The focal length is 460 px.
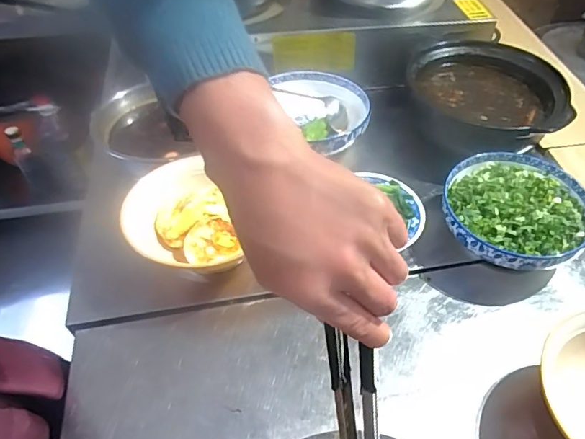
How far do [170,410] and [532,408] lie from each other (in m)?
0.434

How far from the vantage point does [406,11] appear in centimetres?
92.6

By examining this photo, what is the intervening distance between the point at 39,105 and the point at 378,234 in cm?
141.2

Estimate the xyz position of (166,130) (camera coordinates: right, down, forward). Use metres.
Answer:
(-0.210, -0.148, 0.848)

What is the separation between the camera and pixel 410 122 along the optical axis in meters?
0.877

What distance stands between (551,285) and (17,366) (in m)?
0.673

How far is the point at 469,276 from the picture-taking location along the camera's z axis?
0.658 m

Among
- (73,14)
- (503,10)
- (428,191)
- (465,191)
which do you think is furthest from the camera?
(73,14)

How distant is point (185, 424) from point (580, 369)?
469 mm

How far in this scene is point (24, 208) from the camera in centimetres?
164.4

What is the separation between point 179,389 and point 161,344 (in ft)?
0.232

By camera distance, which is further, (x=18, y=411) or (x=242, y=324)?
(x=242, y=324)

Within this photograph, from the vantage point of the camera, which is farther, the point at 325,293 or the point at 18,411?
the point at 18,411

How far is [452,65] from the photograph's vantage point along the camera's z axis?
36.06 inches

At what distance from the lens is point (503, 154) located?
2.355 ft

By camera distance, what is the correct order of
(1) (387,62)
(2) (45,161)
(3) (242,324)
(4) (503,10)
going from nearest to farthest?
(3) (242,324)
(1) (387,62)
(4) (503,10)
(2) (45,161)

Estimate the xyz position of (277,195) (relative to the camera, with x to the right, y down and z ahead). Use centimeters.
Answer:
(-0.7, -1.2, 26.1)

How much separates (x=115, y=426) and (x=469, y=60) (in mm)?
863

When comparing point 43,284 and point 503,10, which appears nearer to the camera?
point 503,10

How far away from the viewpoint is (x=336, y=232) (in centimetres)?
25.3

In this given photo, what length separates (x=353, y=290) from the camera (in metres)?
0.265

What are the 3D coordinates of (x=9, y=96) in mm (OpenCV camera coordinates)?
(-874, -375, 1621)

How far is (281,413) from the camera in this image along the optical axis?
532 millimetres
